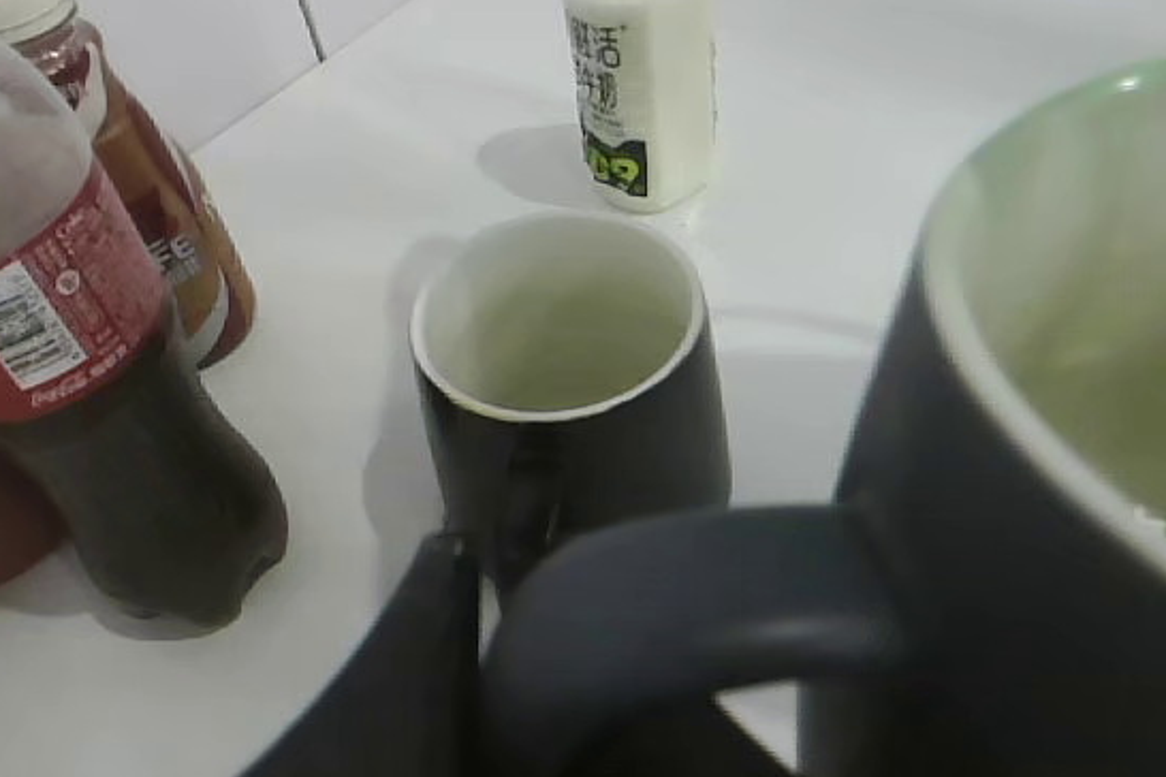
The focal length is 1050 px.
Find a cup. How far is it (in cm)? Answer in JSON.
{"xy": [558, 336], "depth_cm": 32.3}
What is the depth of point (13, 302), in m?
0.235
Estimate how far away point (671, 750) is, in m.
0.074
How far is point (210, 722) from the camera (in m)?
0.311
